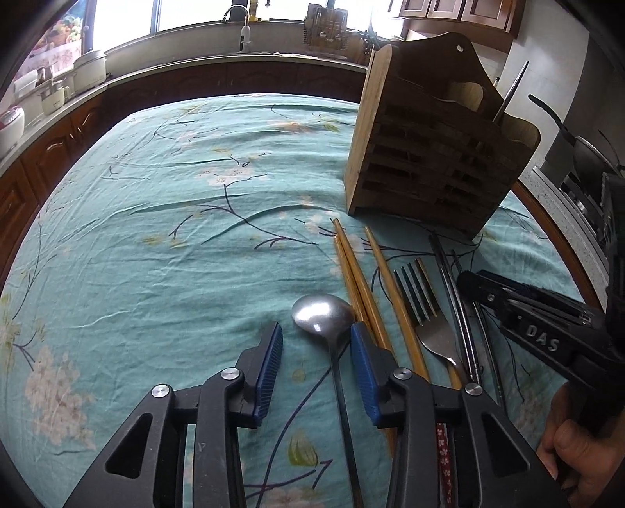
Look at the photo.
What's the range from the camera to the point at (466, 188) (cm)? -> 18.4 cm
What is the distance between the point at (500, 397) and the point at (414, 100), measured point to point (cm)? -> 22.8 cm
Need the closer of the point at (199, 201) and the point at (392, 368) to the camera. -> The point at (392, 368)
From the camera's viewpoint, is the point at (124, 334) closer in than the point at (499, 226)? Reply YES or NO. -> YES
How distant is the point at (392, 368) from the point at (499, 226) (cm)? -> 30.5 cm
